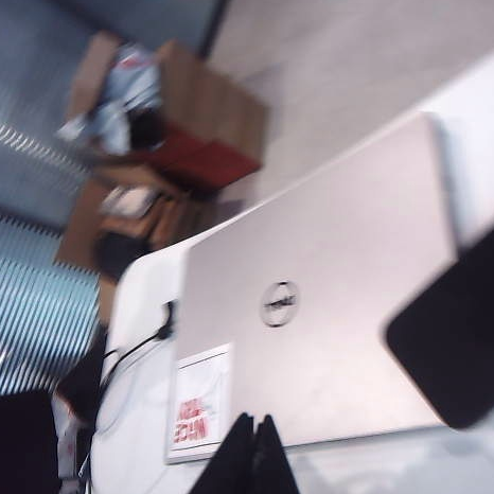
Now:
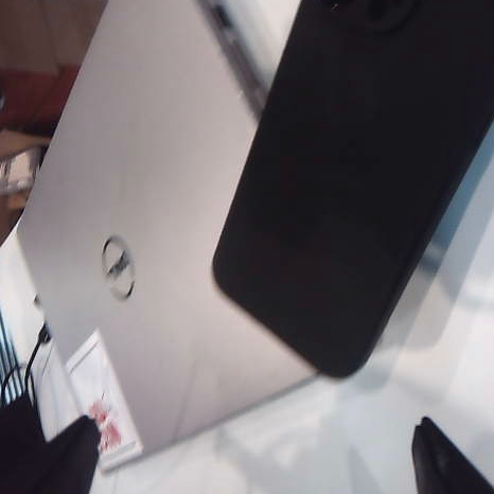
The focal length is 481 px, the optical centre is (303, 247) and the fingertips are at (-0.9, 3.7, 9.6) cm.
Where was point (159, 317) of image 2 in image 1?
[301, 350]
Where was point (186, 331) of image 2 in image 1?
[322, 366]
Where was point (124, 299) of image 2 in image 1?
[273, 327]
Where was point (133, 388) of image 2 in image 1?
[243, 396]
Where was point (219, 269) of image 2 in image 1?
[392, 328]
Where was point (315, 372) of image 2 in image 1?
[438, 419]
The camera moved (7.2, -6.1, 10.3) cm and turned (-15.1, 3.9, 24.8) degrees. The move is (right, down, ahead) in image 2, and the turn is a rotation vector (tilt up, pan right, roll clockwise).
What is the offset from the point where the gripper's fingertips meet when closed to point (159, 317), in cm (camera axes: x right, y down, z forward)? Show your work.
In image 1: (301, 350)
Lens distortion: small
Without the rotation = (301, 350) rotated by (15.1, -3.9, -24.8) degrees = (285, 224)
Parallax in x = 285 - 159 = 126 px
Pixels from centre = 285 - 303 = -18 px
Depth = (focal length * move right - pixels from centre * move ahead) / parallax = (481 * 7.2 - (-18) * 10.3) / 126 = (3463.2 - (-185.4)) / 126 = 3648.6 / 126 = 29.0 cm
Right of the camera = (x - centre x) * depth / focal length = (159 - 303) * 29.0 / 481 = -8.7 cm
Down from the camera = (y - centre y) * depth / focal length = (317 - 247) * 29.0 / 481 = 4.2 cm
From the fingertips = (right, down, depth) - fingertips = (-8.7, 4.2, 29.0) - (-0.9, 3.7, 9.6) = (-7.8, 0.5, 19.4) cm
Between the fingers? no
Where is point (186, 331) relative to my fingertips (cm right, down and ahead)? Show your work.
In image 1: (322, 366)
Lens distortion: small
Without the rotation = (322, 366) rotated by (15.1, -3.9, -24.8) degrees = (310, 229)
Parallax in x = 310 - 186 = 124 px
Pixels from centre = 310 - 303 = 7 px
Depth = (focal length * move right - pixels from centre * move ahead) / parallax = (481 * 7.2 - 7 * 10.3) / 124 = (3463.2 - 72.1) / 124 = 3391.1 / 124 = 27.3 cm
Right of the camera = (x - centre x) * depth / focal length = (186 - 303) * 27.3 / 481 = -6.6 cm
Down from the camera = (y - centre y) * depth / focal length = (331 - 247) * 27.3 / 481 = 4.8 cm
From the fingertips = (right, down, depth) - fingertips = (-6.6, 4.8, 27.3) - (-0.9, 3.7, 9.6) = (-5.7, 1.1, 17.7) cm
Between the fingers? no
